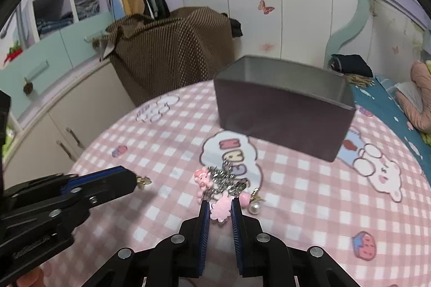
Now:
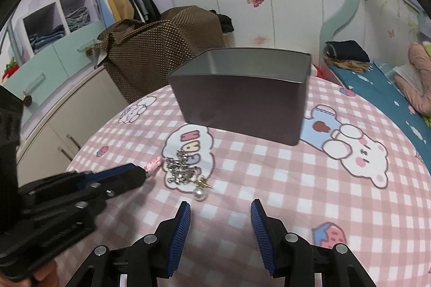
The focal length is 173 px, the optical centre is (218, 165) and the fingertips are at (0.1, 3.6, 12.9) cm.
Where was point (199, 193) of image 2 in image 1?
[256, 207]
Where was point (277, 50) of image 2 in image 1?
[308, 67]
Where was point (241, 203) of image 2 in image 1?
[294, 217]
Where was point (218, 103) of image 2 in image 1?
[261, 114]
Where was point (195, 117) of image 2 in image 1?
[233, 124]
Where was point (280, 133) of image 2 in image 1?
[322, 150]
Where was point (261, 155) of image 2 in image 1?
[305, 169]
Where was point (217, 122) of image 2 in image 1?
[257, 132]
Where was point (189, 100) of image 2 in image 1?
[231, 106]
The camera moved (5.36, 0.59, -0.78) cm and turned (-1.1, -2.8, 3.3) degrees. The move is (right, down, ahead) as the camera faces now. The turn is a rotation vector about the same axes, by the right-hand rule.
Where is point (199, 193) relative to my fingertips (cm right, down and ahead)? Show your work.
Match in image 1: (256, 207)
Lens distortion: small
With the camera's turn undone = (256, 207) rotated by (1.1, 2.8, -3.3) degrees = (267, 201)
Disparity in x = 267 − 199 = 68 px
Pixels from centre = 267 − 218 = 49 px
Depth = (focal length × move right − pixels from centre × move ahead) / disparity = (173 × 5.36 − 49 × (-0.78)) / 68 = (927.28 − (-38.22)) / 68 = 965.5 / 68 = 14.2 cm
Right of the camera = (x − centre x) × depth / focal length = (199 − 218) × 14.2 / 173 = -1.6 cm
Down from the camera = (y − centre y) × depth / focal length = (193 − 165) × 14.2 / 173 = 2.3 cm
From the fingertips = (right, down, depth) − fingertips = (-1.6, 2.3, 14.2) − (0.1, 3.6, 12.9) = (-1.7, -1.3, 1.3) cm
Between the fingers? no
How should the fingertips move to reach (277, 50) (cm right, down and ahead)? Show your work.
Match in image 1: (308, 67)
Lens distortion: too large to triangulate
Depth by eye ≈ 16.8 cm
Right of the camera ≈ 7.2 cm
Down from the camera ≈ -14.0 cm
From the fingertips = (right, down, depth) − fingertips = (7.2, -14.0, 16.8) − (0.1, 3.6, 12.9) = (7.1, -17.6, 3.9) cm
Between the fingers? no
